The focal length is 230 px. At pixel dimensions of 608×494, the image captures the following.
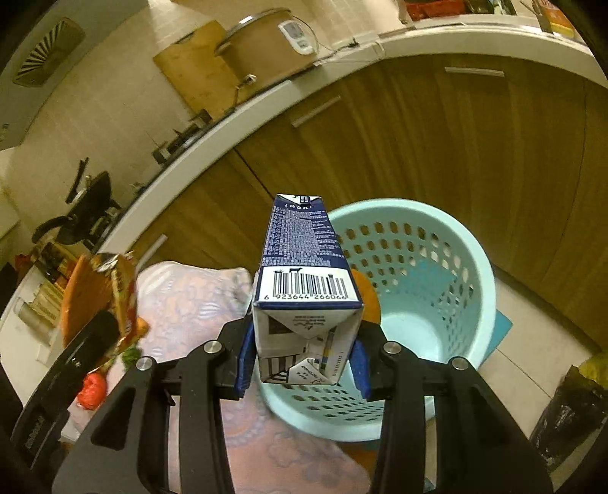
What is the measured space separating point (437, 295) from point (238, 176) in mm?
433

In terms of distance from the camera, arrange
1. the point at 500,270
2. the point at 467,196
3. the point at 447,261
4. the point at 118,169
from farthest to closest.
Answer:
the point at 118,169 > the point at 500,270 > the point at 467,196 > the point at 447,261

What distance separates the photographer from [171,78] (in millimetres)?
644

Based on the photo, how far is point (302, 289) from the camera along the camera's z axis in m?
0.083

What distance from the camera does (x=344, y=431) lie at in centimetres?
13.7

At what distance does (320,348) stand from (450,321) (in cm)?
29.9

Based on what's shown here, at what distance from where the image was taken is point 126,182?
77.7 cm

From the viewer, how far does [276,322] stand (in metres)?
0.079

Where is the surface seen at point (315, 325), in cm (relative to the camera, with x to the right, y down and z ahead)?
(0.4, 2.8, 8.1)

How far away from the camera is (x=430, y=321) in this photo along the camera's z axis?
366 millimetres

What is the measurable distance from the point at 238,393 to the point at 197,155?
0.440 meters

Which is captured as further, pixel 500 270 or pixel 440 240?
pixel 500 270

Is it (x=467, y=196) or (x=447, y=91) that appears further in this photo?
(x=467, y=196)

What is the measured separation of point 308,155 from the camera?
513 mm

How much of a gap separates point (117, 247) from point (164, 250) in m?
0.114

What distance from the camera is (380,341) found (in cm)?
8.6

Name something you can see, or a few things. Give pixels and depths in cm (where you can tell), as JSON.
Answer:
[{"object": "dark bag", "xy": [570, 410]}, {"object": "wrapper", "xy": [124, 295]}, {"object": "light-blue perforated waste basket", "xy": [426, 243], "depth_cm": 26.4}]

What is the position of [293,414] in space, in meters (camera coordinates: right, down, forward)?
(-0.008, 0.144, 0.165)
